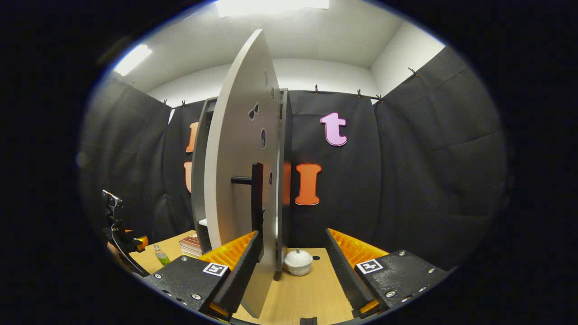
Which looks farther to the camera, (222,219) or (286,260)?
(286,260)

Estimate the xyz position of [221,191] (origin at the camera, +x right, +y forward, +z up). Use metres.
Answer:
(-0.074, 0.140, -0.031)

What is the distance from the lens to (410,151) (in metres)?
0.670

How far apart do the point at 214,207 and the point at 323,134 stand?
2.825ft

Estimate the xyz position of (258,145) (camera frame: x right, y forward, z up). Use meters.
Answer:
(-0.060, 0.264, 0.044)

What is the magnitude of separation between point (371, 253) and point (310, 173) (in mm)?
788

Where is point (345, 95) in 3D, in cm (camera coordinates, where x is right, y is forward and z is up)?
(42.1, 92.9, 60.7)

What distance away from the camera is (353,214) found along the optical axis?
831mm

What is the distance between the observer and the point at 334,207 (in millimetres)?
842

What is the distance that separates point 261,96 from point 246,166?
0.172 m

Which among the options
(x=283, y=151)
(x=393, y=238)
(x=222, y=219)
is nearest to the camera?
(x=222, y=219)

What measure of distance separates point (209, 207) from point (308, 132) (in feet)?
2.773

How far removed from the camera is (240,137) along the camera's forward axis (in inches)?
7.46

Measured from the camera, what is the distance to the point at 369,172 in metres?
0.853

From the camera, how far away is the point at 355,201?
0.839 metres

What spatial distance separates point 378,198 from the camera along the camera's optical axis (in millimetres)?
828

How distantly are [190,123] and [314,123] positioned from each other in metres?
0.937

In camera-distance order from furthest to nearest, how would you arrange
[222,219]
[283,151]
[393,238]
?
[393,238] > [283,151] > [222,219]

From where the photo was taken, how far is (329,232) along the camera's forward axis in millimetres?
135

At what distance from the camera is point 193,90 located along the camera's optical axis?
1.141 metres

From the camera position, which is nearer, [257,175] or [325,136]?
[257,175]

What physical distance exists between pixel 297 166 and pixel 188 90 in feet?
5.286
